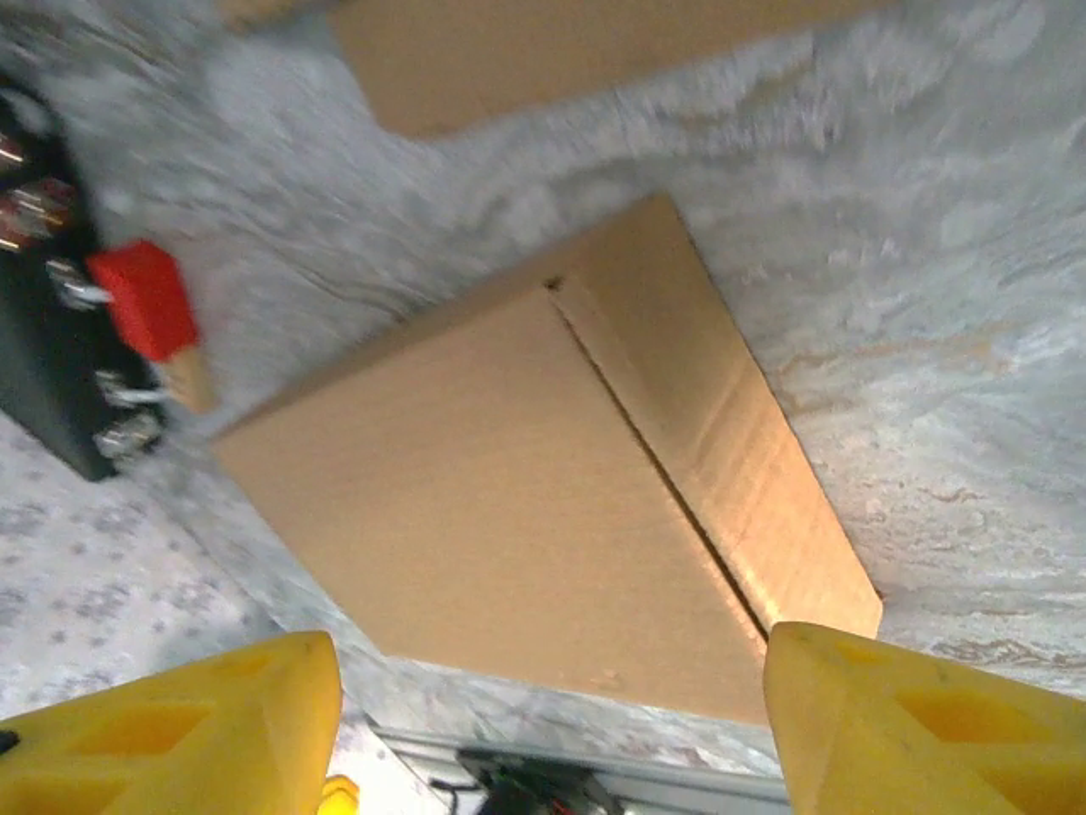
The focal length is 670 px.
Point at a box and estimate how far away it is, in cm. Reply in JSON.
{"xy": [443, 67], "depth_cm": 18.9}
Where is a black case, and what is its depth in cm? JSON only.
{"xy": [55, 347], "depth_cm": 40.1}
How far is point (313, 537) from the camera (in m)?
0.32
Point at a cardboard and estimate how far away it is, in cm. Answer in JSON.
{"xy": [552, 484], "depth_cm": 19.1}
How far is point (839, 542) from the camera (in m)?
0.21
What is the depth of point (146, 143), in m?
0.30
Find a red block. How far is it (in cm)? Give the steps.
Position in the image: (141, 275)
Edges: (124, 248), (174, 352)
Size in the image = √((174 − 124)² + (352 − 248)²) = 115 px
Actual size ≈ 6.2 cm
Depth = focal length × actual size ÷ size in the image = 670 × 6.2 ÷ 115 = 36.1 cm
